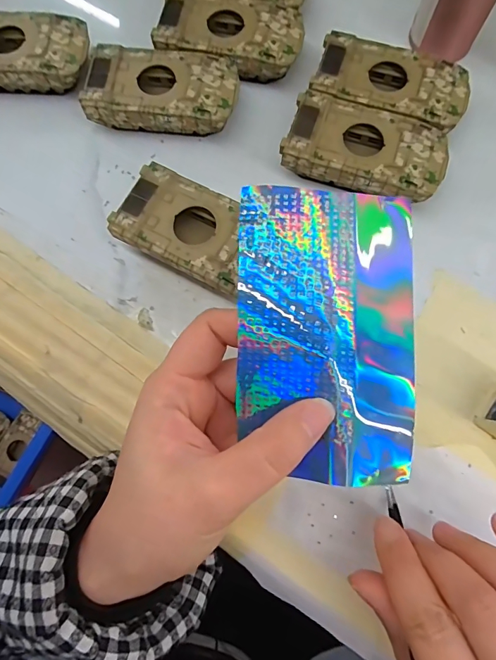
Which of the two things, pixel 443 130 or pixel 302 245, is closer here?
pixel 302 245

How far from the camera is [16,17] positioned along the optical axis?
0.267 metres

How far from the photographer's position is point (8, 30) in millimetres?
268

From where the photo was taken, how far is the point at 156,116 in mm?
252

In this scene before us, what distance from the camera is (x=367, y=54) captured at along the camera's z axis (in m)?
0.256

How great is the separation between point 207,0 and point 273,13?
0.046m

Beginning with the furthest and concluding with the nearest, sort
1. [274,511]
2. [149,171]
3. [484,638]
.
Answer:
[149,171] > [274,511] > [484,638]

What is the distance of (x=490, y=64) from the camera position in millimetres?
282

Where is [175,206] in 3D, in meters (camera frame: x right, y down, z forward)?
(-0.042, -0.072, 0.230)

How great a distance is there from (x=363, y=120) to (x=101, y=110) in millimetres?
165

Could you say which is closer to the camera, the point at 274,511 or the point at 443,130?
the point at 274,511

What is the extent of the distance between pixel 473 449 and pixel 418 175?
0.526ft

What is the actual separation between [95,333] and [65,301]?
0.030 meters

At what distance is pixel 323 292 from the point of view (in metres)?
0.164

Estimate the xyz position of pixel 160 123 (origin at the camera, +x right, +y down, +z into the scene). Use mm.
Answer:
(-56, -134, 255)

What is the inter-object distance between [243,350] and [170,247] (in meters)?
0.091

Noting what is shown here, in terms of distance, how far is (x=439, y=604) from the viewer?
0.501 feet

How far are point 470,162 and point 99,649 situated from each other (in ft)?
1.075

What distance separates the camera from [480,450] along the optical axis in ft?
0.709

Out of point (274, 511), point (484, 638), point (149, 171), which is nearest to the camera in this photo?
point (484, 638)

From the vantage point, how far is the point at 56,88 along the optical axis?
0.884 feet

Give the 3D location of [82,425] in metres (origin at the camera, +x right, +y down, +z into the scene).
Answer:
(-0.093, 0.053, 0.221)

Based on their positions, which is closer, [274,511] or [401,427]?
[401,427]
